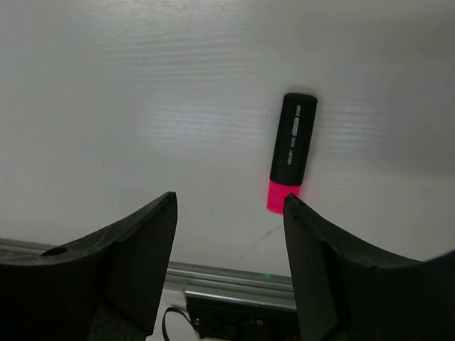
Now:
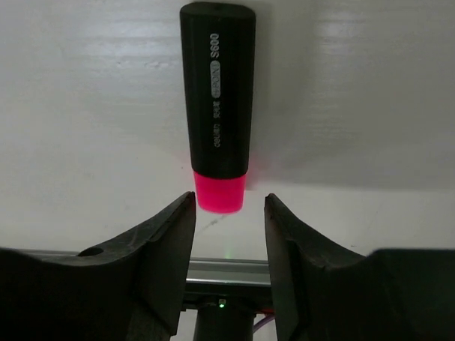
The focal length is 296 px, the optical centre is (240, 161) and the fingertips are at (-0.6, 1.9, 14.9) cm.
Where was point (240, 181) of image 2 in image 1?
[297, 190]
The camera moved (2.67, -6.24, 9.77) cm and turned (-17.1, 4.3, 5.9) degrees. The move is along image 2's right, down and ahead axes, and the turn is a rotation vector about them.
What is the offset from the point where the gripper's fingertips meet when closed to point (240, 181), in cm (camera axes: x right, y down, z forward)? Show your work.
Same point in image 1: (297, 190)
Lens distortion: small
Without the rotation = (297, 190) rotated by (17.1, -4.3, -5.9) degrees = (273, 96)
Parallax in y = 96 - 181 = -85 px
Pixels from centre = 96 - 161 = -65 px
Depth = (focal length × move down - pixels from centre × move ahead) / parallax = (296 × (-6.24) - (-65) × 9.77) / (-85) = (-1847.04 - (-635.05)) / (-85) = -1211.99 / (-85) = 14.3 cm
Right of the camera = (x - centre x) × depth / focal length = (240 - 240) × 14.3 / 296 = 0.0 cm
Down from the camera = (y - centre y) × depth / focal length = (181 - 161) × 14.3 / 296 = 1.0 cm
From the fingertips = (right, down, depth) - fingertips = (0.0, 1.0, 14.3) - (-0.6, 1.9, 14.9) = (0.6, -0.9, -0.6) cm
Between the fingers? yes
